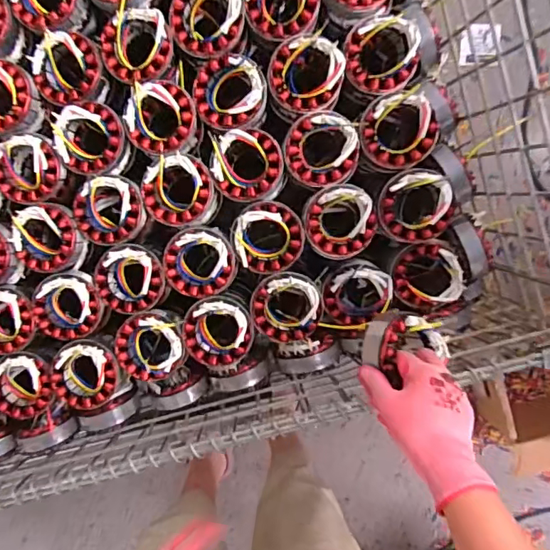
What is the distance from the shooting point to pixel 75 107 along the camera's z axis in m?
0.55

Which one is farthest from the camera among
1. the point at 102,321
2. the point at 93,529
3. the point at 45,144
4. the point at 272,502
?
the point at 93,529

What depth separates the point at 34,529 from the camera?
1060 millimetres

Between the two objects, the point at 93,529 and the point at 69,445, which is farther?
the point at 93,529

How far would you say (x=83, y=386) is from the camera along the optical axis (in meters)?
0.63

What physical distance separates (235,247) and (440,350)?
0.25 meters

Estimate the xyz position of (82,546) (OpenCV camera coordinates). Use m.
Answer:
(-0.434, 0.606, 1.081)

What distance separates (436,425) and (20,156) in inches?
22.01

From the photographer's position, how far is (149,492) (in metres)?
1.09

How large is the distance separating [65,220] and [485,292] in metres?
0.59

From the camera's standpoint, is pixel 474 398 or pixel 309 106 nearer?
pixel 309 106

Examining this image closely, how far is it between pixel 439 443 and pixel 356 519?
30.19 inches

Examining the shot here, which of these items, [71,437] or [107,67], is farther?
[71,437]

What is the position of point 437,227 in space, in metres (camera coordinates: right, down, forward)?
(0.187, -0.058, 0.628)

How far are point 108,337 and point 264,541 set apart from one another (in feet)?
1.20

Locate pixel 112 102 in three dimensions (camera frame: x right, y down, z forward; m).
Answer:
(-0.218, -0.230, 0.632)

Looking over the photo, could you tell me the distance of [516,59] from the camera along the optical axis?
2.572 ft

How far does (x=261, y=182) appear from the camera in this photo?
0.59 metres

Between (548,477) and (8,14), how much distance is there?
1273mm

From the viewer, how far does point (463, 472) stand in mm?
430

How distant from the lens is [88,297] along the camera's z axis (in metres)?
0.59

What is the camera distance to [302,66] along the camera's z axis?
2.077ft

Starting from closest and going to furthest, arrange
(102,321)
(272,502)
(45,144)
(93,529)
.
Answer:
(45,144) < (102,321) < (272,502) < (93,529)
